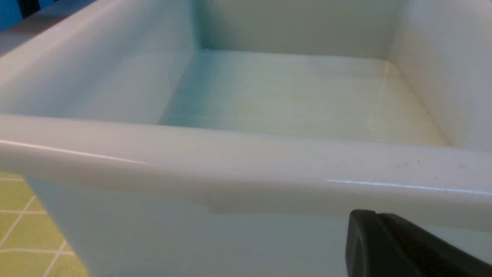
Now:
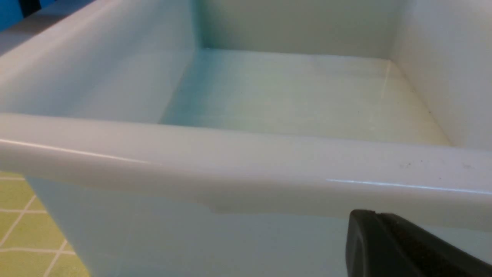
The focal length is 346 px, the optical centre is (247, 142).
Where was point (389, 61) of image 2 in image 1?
[387, 62]
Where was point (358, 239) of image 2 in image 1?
on the gripper
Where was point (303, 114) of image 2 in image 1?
[302, 114]
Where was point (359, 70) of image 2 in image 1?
[358, 70]
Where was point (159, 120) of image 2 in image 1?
[158, 121]
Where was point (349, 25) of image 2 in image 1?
[347, 25]
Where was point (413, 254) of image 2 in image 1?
on the gripper
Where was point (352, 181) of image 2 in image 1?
[347, 182]
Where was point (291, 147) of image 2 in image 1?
[288, 149]
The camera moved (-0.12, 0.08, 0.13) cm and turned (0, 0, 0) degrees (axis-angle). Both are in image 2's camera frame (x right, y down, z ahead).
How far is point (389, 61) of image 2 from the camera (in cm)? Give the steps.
In image 1: (387, 62)
Lens distortion: small
Without the rotation = (387, 62) rotated by (0, 0, 0) degrees = (387, 62)
Parallax in x = 387 - 389 = -2 px, too small to triangulate
Depth ≈ 55.2 cm
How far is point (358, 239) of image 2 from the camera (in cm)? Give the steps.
In image 1: it moves with the camera, so can't triangulate
Depth ≈ 9.7 cm
